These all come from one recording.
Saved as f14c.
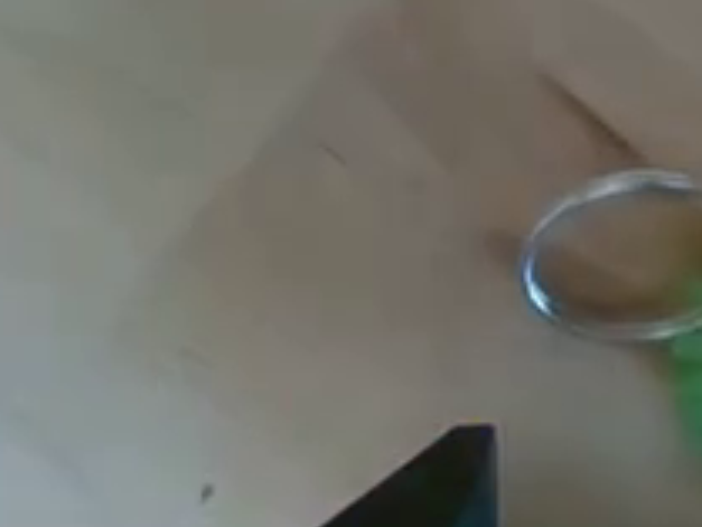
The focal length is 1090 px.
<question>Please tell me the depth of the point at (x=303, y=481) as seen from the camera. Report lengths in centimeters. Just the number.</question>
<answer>12.3</answer>
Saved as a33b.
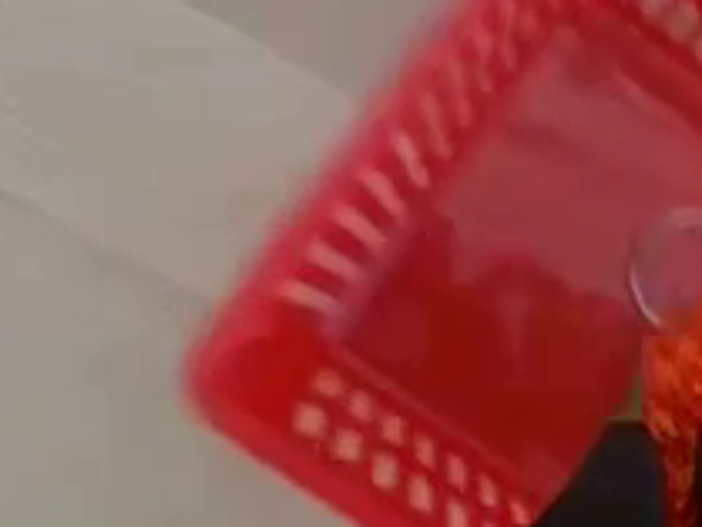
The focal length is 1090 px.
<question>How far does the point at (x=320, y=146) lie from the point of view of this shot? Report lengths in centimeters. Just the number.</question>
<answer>21.4</answer>
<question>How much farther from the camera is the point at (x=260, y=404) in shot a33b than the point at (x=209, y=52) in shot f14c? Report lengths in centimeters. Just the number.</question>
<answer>6.2</answer>
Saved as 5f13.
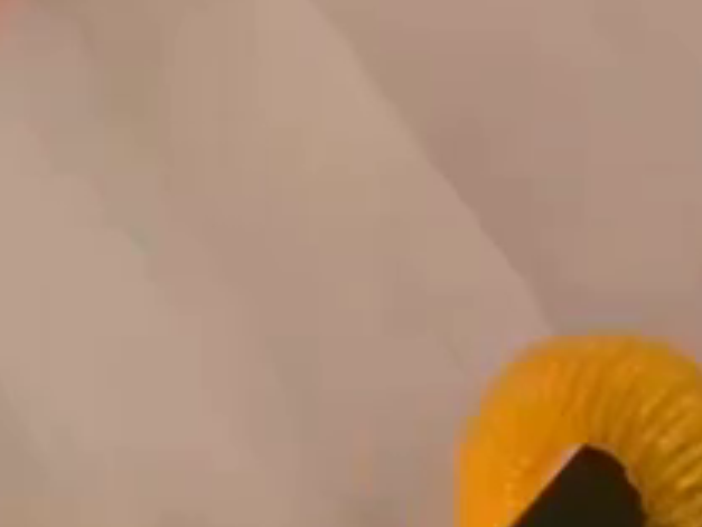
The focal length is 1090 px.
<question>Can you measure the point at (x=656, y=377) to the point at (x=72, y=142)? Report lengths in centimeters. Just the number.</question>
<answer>17.3</answer>
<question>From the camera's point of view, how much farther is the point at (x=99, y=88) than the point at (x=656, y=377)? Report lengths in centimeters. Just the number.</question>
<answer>14.8</answer>
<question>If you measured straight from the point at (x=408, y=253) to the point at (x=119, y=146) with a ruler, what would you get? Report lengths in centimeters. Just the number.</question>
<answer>6.5</answer>
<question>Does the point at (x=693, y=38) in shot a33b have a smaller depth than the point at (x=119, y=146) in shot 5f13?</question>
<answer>yep</answer>
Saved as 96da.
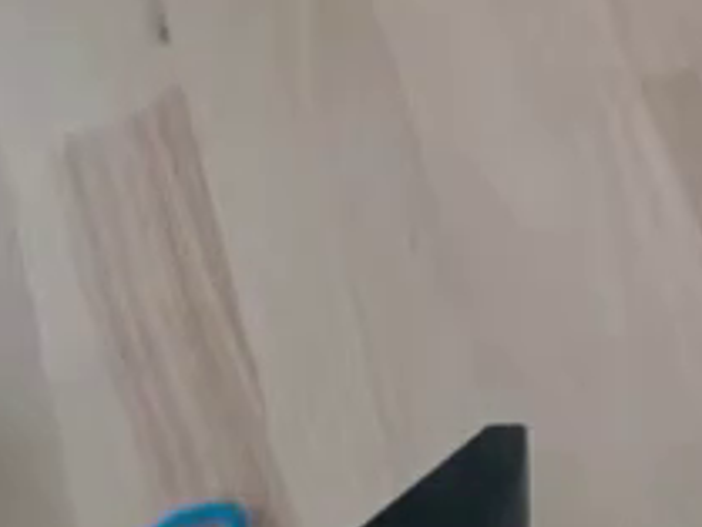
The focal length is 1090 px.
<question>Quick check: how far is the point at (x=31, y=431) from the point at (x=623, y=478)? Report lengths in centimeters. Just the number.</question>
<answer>12.7</answer>
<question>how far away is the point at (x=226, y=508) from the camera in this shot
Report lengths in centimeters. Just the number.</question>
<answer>22.3</answer>
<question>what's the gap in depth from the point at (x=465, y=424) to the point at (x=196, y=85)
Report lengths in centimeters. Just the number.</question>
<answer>4.6</answer>
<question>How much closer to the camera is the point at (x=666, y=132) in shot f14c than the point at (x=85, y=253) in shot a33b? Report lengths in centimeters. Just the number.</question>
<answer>10.8</answer>
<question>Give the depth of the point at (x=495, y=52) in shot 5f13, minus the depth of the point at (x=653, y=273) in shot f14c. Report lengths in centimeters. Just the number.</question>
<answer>11.3</answer>
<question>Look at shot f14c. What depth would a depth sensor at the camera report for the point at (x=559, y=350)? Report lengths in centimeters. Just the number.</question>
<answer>11.7</answer>
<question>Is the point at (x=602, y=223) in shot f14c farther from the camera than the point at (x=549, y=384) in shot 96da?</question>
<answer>nope</answer>
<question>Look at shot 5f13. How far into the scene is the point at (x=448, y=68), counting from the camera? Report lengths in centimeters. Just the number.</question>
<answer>22.8</answer>
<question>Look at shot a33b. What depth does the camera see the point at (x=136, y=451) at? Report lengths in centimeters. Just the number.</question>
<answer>21.4</answer>
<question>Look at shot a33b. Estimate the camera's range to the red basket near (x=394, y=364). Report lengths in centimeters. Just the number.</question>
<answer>21.3</answer>
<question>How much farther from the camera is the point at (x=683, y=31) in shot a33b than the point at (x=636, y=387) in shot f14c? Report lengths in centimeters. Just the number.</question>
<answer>8.6</answer>
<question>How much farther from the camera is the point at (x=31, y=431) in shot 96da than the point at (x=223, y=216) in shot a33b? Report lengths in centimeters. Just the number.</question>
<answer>3.3</answer>
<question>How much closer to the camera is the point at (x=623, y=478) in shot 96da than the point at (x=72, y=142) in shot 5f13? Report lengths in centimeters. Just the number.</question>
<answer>5.2</answer>
